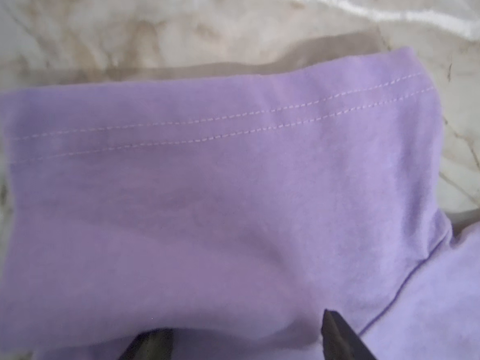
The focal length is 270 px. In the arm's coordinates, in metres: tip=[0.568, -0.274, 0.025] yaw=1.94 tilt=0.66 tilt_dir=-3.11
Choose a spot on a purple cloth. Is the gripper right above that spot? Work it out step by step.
Purple cloth: at (224, 207)
Spot straight below the gripper: (239, 325)
Offset right in the picture ≈ -0.005 m
Offset up in the picture ≈ 0.039 m
Picture right, in the arm's axes = (cos(yaw), sin(yaw)) = (cos(1.94), sin(1.94)) = (-0.361, 0.933)
Picture up, in the arm's axes = (-sin(yaw), cos(yaw)) = (-0.933, -0.361)
Move = offset right * picture right + offset up * picture up = -0.005 * (-0.361, 0.933) + 0.039 * (-0.933, -0.361) = (-0.035, -0.019) m
New position = tip + move = (0.568, -0.274) + (-0.035, -0.019) = (0.533, -0.293) m
Distance to move = sqrt((-0.035)^2 + (-0.019)^2) = 0.040 m
Lined up (within 0.02 m)? 0.040 >= 0.02, so no
